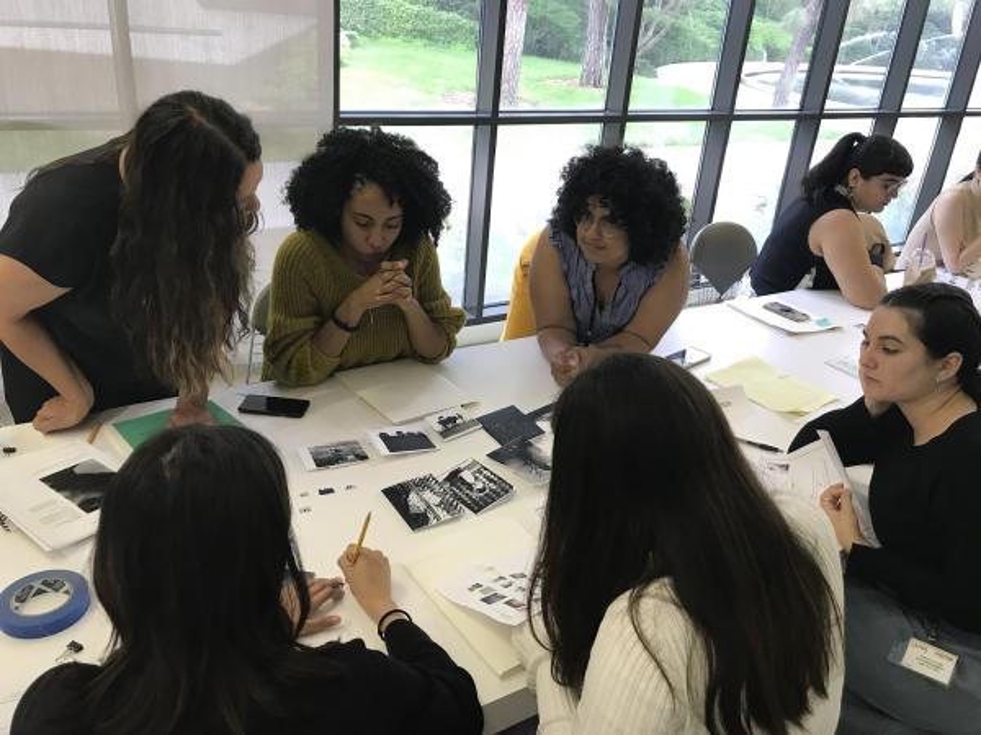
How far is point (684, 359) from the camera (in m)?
2.480
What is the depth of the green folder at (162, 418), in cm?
175.3
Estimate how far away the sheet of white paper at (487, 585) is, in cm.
136.2
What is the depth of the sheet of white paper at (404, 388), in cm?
207.8
